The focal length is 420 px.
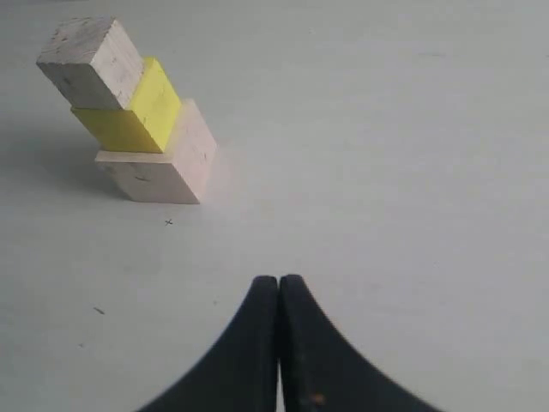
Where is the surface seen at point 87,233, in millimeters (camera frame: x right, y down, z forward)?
(-201, 48, 463)

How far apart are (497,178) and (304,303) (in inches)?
14.04

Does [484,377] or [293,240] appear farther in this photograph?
[293,240]

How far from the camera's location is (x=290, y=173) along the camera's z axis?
1.457ft

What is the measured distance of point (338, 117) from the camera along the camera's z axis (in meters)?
0.469

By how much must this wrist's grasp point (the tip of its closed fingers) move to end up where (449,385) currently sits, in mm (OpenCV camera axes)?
(129, 112, 198)

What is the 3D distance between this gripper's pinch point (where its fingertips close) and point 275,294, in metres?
0.019

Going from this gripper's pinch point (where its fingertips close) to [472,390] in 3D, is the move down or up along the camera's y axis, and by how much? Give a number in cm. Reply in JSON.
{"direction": "down", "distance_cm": 11.4}

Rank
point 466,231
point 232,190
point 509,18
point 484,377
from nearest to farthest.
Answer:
point 484,377 < point 466,231 < point 232,190 < point 509,18

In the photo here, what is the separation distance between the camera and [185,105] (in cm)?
41.7

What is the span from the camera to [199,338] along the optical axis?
0.377m

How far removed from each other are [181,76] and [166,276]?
10.87 inches

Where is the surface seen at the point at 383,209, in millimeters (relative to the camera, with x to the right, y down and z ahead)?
(105, 19, 401)

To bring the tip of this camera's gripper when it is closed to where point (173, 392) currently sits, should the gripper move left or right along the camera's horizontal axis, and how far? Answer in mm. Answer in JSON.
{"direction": "left", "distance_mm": 17}

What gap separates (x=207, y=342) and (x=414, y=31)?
16.50 inches

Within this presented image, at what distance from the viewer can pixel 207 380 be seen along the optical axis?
6.9 cm

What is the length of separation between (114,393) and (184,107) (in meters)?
0.265

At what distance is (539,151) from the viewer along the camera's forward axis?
397 millimetres

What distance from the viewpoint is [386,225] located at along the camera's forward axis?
1.287 ft

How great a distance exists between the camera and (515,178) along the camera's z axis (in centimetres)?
38.9

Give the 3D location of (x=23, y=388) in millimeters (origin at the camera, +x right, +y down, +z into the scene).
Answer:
(-228, 182, 389)

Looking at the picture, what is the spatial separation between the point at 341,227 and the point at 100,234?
25.8cm

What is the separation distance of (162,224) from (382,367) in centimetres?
25.3

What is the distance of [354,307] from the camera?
1.184 ft

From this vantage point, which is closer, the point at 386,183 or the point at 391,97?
the point at 386,183

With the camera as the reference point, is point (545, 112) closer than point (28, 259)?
Yes

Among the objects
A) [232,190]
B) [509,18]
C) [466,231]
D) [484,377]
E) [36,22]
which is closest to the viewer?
[484,377]
